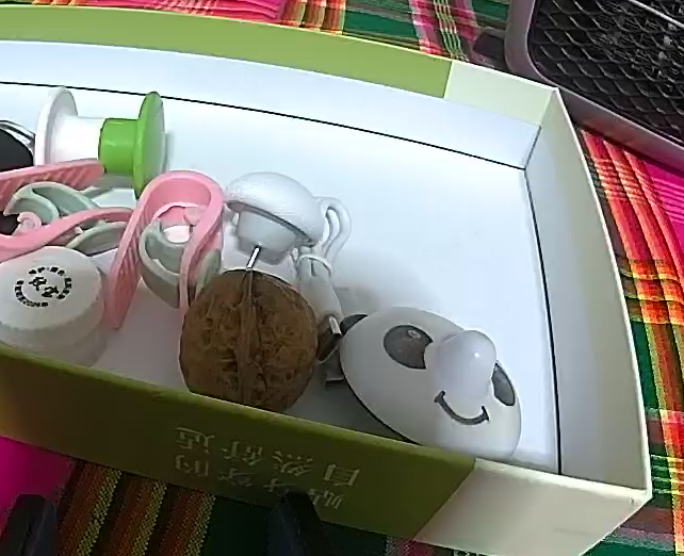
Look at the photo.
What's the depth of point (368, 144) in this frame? Looks like 22 cm.
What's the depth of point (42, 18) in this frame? Looks like 20 cm.
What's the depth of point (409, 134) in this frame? Looks like 23 cm.
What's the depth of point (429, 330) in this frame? Looks like 14 cm.
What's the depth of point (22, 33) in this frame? Looks like 21 cm.
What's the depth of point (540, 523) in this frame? Looks like 11 cm.
